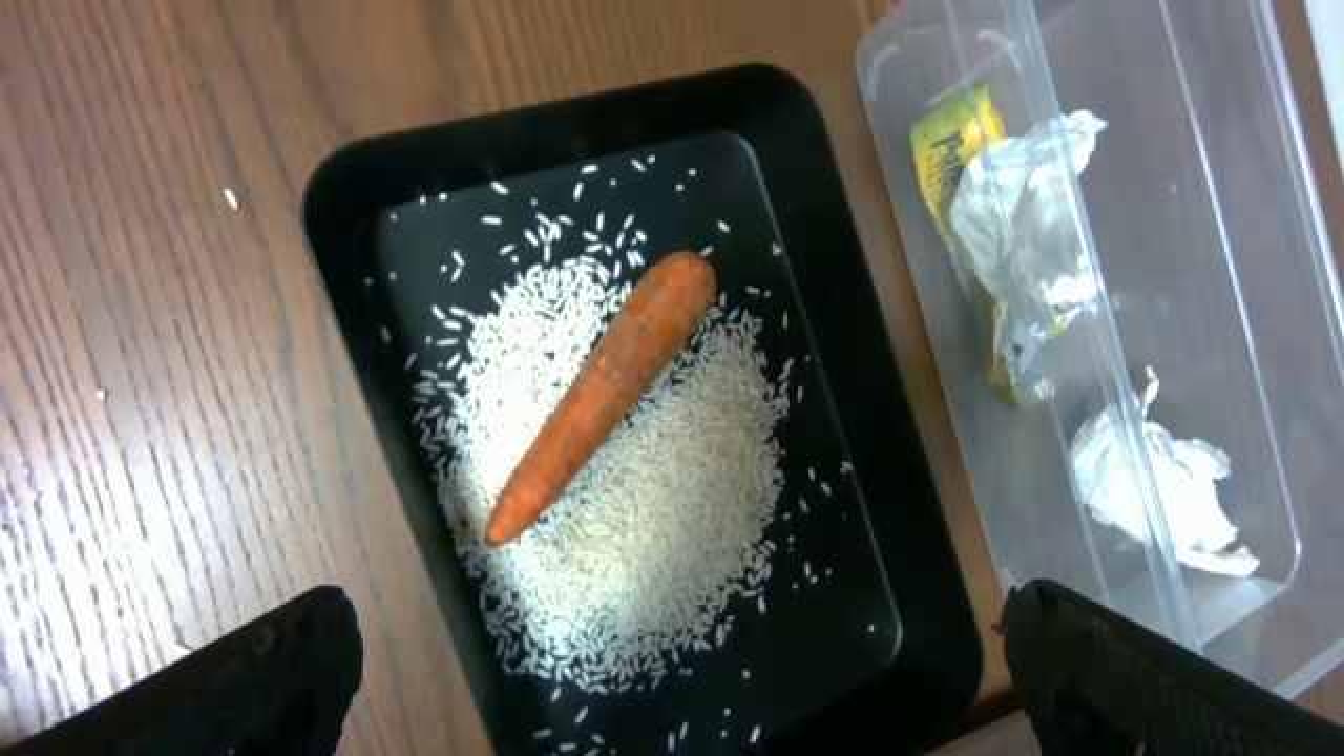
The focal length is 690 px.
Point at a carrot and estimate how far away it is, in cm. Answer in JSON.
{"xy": [652, 328], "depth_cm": 24.8}
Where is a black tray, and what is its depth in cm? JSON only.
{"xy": [878, 683], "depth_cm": 30.0}
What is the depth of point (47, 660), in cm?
21.0
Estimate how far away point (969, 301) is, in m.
0.298
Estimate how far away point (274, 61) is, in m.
0.236
